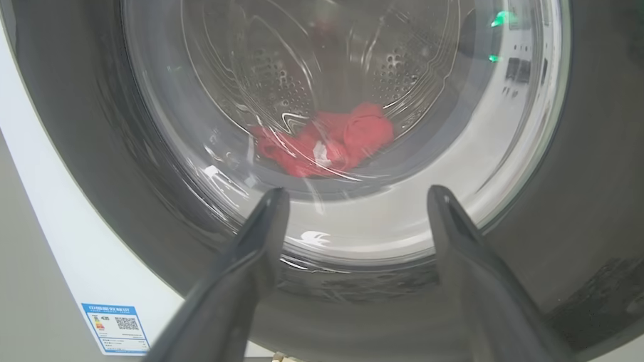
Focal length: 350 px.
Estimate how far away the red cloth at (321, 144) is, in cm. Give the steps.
Physical size ≈ 14.4 cm
Edges: (269, 157), (392, 128)
Size in the image = √((392 - 269)² + (157 - 128)²) = 126 px
Depth = focal length × physical size / size in the image = 350 × 14.4 / 126 = 40.0 cm
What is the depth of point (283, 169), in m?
0.387
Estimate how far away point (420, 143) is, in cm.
37.7
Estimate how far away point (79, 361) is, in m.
0.500
